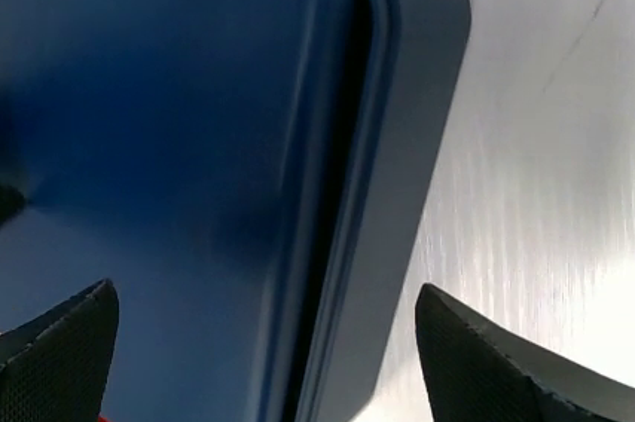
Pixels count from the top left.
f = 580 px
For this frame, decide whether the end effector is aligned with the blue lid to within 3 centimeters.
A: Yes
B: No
B
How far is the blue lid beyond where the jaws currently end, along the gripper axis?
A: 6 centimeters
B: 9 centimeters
A
